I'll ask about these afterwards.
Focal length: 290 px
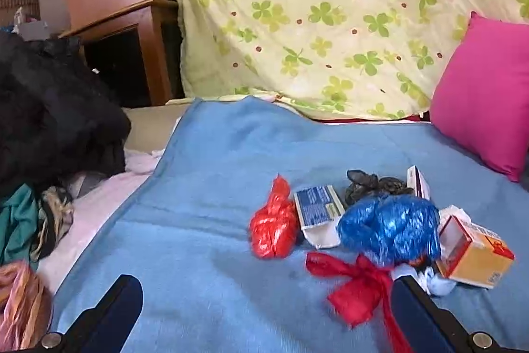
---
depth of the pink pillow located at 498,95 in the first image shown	16.6 inches
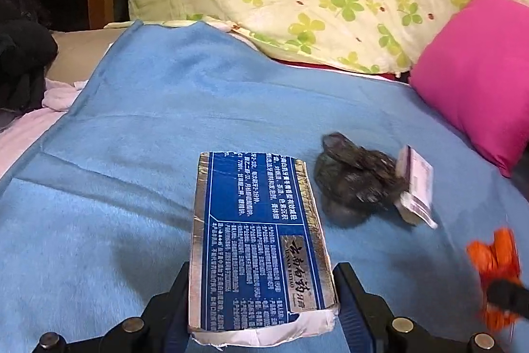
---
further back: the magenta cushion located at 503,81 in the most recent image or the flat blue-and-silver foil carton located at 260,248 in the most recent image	the magenta cushion
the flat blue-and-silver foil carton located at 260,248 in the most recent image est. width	2.2 inches
